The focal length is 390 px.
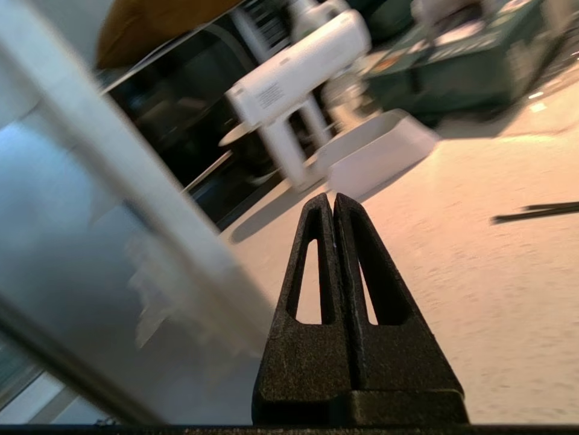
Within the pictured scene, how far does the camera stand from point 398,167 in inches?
21.01

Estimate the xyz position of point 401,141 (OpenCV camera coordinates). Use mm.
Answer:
(154, -104, 532)

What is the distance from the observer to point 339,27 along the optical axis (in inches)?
24.47

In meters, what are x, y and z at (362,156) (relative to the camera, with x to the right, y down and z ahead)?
(0.098, -0.082, 0.529)

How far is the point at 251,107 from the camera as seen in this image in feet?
1.91

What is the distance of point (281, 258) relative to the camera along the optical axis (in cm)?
51.1

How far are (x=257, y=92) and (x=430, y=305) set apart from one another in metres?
0.40

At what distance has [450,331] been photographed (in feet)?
0.99

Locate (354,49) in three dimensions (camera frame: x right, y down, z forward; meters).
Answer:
(0.106, -0.272, 0.633)

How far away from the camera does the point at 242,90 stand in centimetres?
57.7

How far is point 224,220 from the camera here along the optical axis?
2.406ft

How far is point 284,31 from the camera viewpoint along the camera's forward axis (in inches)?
41.71

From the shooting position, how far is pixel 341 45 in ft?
2.04

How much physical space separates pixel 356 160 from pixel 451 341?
0.958 feet
